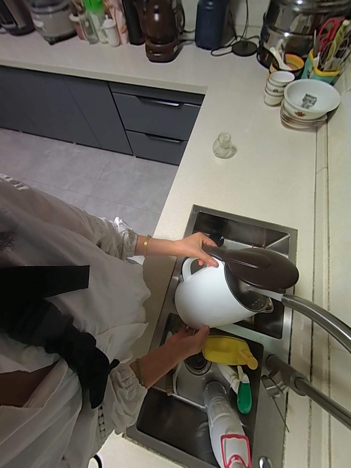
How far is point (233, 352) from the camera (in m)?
0.450
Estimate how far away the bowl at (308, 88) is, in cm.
72.9
